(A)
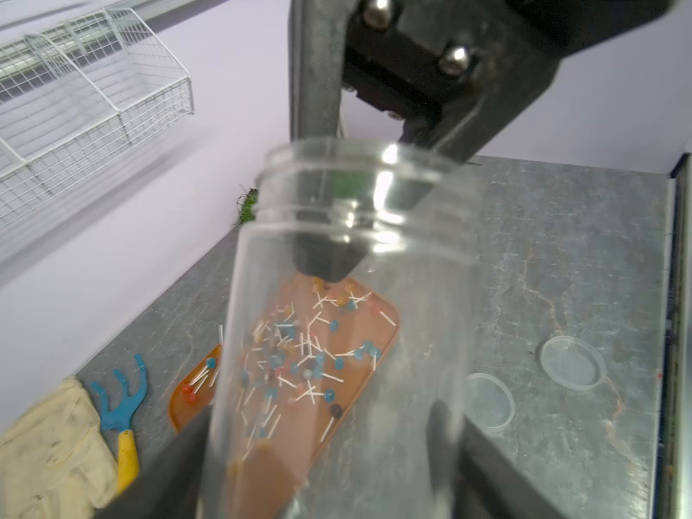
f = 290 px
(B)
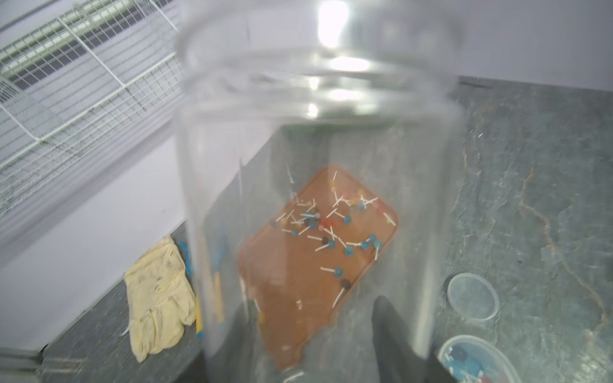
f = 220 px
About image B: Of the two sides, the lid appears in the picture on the right.
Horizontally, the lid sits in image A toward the right.
